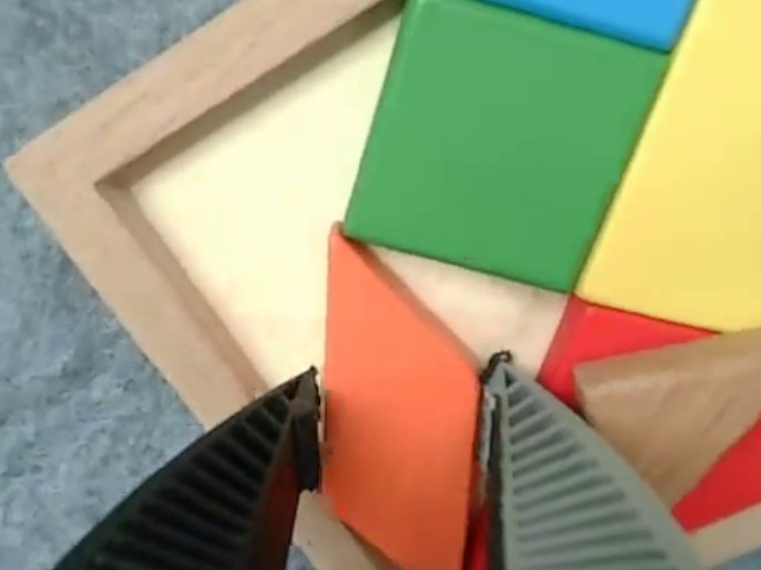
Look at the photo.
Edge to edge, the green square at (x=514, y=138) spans 35 millimetres.
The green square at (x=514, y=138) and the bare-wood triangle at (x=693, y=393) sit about 45 millimetres from each other.
